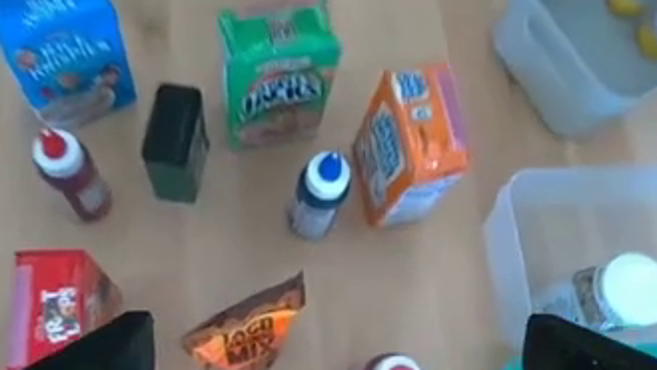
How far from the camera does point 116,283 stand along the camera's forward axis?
0.465 m

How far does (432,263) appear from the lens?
506 millimetres

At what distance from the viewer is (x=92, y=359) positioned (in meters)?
0.082

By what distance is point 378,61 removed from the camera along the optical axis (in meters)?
0.565

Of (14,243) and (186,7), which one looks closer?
(14,243)

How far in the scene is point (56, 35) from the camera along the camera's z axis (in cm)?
40.7

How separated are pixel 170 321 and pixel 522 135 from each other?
0.324 meters

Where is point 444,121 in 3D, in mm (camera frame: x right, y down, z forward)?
(70, -38, 407)

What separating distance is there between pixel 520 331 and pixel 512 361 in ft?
0.125

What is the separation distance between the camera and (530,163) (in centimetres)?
55.2

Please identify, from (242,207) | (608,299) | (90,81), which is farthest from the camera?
(242,207)

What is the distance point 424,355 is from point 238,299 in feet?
0.471

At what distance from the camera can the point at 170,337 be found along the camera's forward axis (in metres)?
0.456

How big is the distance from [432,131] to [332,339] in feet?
0.564

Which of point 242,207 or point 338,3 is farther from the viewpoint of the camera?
point 338,3

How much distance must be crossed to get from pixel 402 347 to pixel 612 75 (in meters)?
0.308

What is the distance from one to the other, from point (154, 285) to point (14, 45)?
7.40 inches

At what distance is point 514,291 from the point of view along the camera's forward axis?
0.461 m

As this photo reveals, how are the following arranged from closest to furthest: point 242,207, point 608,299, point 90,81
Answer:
1. point 608,299
2. point 90,81
3. point 242,207

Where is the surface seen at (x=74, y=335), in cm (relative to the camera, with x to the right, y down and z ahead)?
(-13.4, 7.9, 32.9)

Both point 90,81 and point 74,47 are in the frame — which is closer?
point 74,47

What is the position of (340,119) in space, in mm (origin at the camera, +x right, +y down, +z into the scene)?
(9, -53, 540)

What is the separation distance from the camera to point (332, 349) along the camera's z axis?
0.471m
